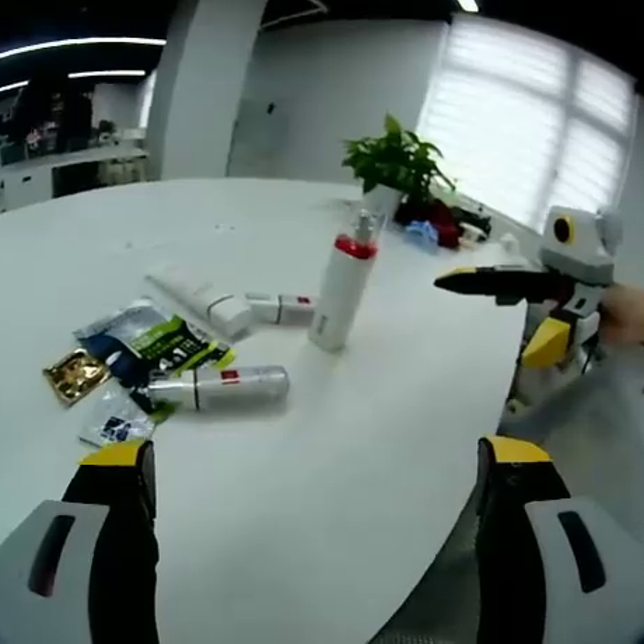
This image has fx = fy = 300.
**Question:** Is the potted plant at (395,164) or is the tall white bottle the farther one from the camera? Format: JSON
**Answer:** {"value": "potted plant"}

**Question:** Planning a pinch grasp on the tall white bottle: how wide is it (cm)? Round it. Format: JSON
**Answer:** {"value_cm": 4}

